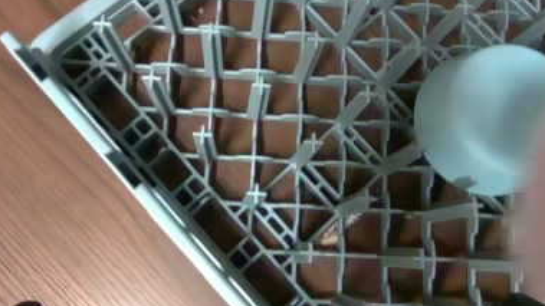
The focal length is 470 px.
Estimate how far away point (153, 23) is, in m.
0.402
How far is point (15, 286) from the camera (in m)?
0.369
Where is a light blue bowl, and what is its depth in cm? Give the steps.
Pixel: (489, 92)
Endpoints: (448, 179), (513, 47)
Size in pixels = √((513 − 448)² + (179 − 47)²) = 147 px
Real size ≈ 10.8 cm
Depth = focal length × real size / size in pixels = 470 × 10.8 / 147 = 34.5 cm
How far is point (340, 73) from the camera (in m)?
0.417
